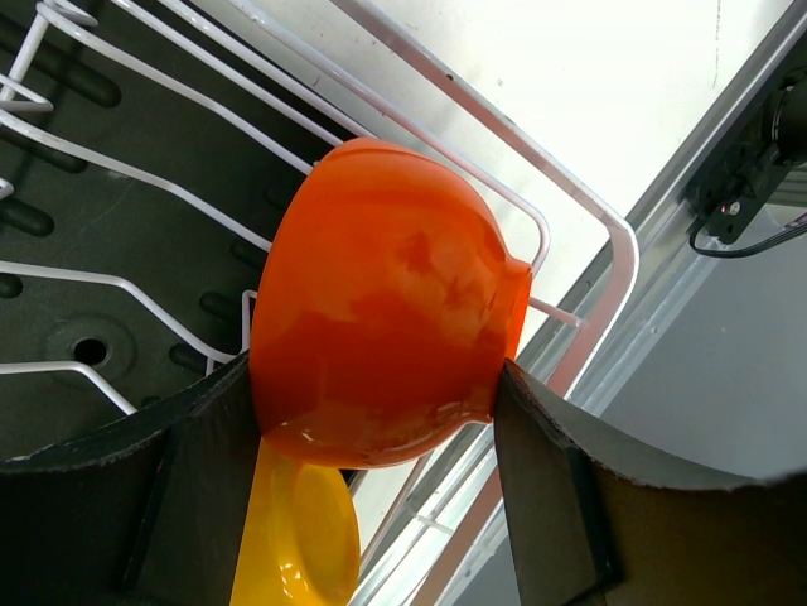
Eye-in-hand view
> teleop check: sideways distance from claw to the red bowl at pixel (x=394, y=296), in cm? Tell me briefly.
0.4 cm to the right.
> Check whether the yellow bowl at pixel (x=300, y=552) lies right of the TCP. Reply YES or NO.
NO
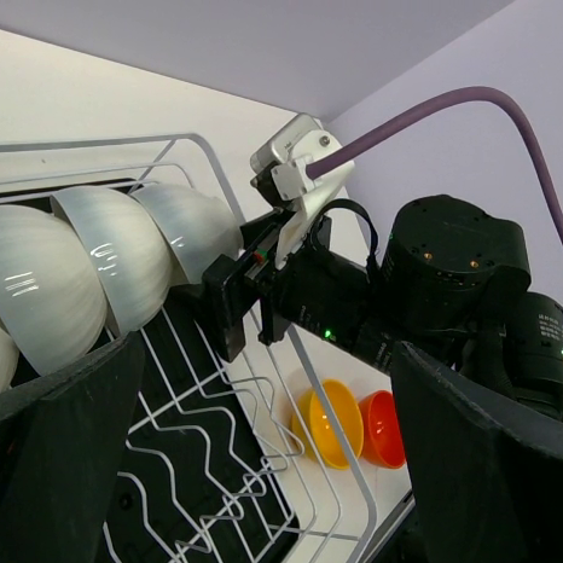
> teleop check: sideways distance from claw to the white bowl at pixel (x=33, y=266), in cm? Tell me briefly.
14.2 cm to the left.
